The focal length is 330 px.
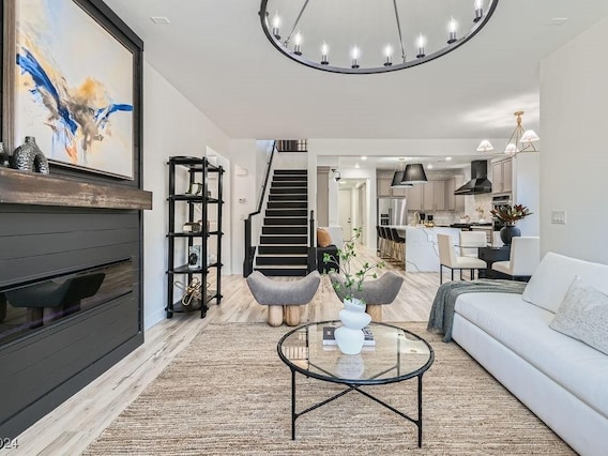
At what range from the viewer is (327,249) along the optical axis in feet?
21.6

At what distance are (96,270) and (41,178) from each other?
92 cm

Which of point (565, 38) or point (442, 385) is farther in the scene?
point (565, 38)

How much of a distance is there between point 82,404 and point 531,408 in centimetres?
279

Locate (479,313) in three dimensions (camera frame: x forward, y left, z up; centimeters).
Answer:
(270, -142, -69)

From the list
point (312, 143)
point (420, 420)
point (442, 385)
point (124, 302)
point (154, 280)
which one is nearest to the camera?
point (420, 420)

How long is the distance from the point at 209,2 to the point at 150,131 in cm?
157

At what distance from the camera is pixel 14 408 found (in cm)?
177

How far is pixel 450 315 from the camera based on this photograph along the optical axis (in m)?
3.17

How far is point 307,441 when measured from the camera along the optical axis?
5.74ft

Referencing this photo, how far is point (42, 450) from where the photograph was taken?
1685 millimetres

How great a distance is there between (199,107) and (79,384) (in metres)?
3.83

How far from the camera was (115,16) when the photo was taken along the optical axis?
2.59 m

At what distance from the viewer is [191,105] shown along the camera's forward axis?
182 inches

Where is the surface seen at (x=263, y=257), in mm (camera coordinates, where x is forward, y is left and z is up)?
(6853, 833, -611)

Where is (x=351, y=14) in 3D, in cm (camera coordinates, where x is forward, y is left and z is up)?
(265, -38, 170)

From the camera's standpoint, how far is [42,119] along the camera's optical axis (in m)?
1.92

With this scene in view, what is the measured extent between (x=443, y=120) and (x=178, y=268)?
4695 millimetres

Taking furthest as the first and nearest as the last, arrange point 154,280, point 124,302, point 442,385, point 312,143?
1. point 312,143
2. point 154,280
3. point 124,302
4. point 442,385

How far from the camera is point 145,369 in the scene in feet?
8.49

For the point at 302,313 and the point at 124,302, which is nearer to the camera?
the point at 124,302

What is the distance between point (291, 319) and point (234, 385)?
134 cm

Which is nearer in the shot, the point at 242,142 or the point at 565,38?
the point at 565,38
